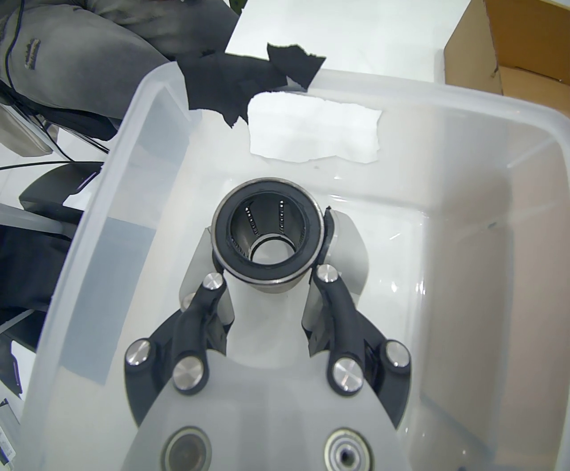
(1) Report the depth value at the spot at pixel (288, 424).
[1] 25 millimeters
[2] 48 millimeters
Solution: [2] 48 millimeters
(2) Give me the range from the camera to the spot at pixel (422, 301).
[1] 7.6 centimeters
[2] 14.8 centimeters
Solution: [2] 14.8 centimeters
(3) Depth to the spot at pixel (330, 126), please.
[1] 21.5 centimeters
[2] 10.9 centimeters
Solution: [2] 10.9 centimeters
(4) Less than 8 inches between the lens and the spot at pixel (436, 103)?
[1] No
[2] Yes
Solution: [2] Yes
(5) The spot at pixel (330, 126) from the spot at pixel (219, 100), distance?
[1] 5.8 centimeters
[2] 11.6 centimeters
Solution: [1] 5.8 centimeters
